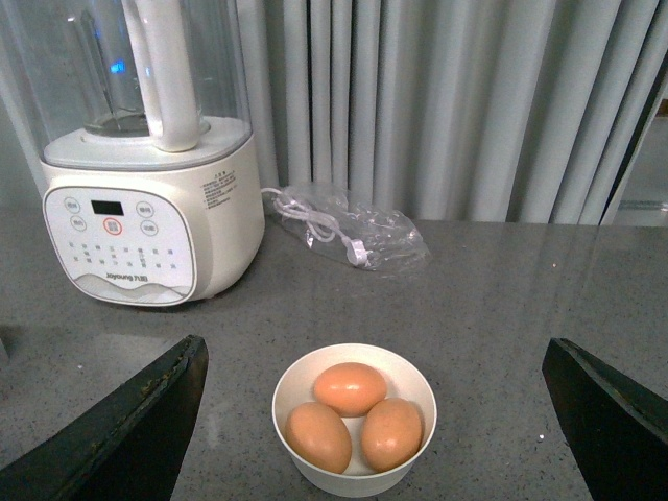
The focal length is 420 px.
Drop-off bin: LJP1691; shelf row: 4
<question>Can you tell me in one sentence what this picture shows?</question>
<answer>A white bowl holding three brown eggs sits on a dark speckled tabletop, with a white kitchen appliance and a bagged white cable behind it and grey curtains in the background.</answer>
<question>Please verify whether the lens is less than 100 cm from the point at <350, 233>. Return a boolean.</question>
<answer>True</answer>
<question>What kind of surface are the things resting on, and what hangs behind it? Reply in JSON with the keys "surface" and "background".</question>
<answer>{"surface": "dark grey speckled tabletop", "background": "light grey curtains"}</answer>
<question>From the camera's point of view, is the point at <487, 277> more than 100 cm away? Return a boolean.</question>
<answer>False</answer>
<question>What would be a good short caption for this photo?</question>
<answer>Bowl of eggs near a kitchen appliance</answer>
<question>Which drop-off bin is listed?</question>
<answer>LJP1691</answer>
